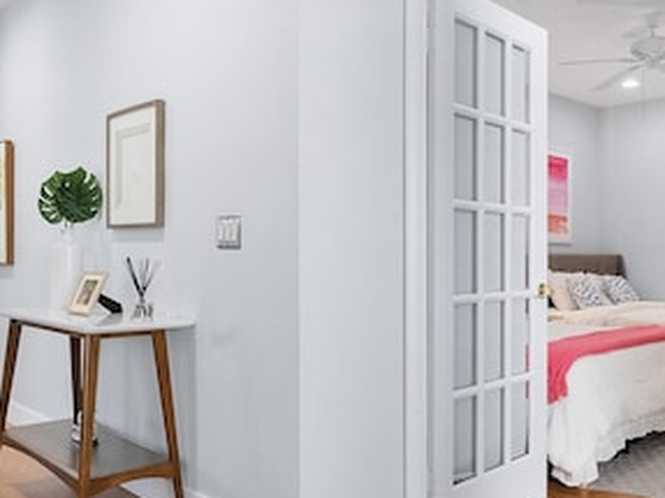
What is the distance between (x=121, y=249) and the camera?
3426 millimetres

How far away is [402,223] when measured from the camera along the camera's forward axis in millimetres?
2292

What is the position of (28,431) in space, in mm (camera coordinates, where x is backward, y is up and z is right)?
(-3273, -776, -1250)

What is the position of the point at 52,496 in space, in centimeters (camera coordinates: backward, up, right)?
(-333, -107, -118)

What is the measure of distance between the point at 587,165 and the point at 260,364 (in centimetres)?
542

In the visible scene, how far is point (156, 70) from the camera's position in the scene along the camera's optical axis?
3.18 meters

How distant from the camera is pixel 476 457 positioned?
2629 mm

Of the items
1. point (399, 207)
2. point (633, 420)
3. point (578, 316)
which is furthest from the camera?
point (578, 316)

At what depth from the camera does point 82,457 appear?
2.69 m

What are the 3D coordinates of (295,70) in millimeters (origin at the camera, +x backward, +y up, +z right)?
(-2340, 562, -104)

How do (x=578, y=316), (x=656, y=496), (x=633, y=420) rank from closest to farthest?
(x=656, y=496) → (x=633, y=420) → (x=578, y=316)

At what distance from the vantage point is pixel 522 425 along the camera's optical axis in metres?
2.88

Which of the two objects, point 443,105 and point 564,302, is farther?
point 564,302

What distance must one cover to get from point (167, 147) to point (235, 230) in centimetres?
64

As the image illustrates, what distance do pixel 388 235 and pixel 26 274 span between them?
287 centimetres

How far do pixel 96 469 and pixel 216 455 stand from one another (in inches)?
17.1

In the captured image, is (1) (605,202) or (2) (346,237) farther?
(1) (605,202)

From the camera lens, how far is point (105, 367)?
356 centimetres

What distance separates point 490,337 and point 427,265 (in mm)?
579

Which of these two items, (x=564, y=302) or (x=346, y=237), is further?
(x=564, y=302)

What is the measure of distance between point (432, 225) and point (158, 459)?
1429 millimetres

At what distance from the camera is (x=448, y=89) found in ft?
7.91

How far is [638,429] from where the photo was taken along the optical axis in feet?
11.6
